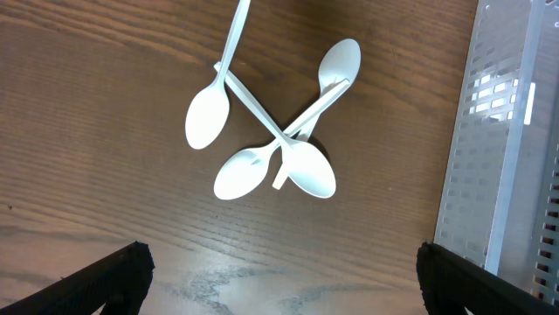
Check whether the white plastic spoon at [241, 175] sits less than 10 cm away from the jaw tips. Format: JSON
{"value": false}
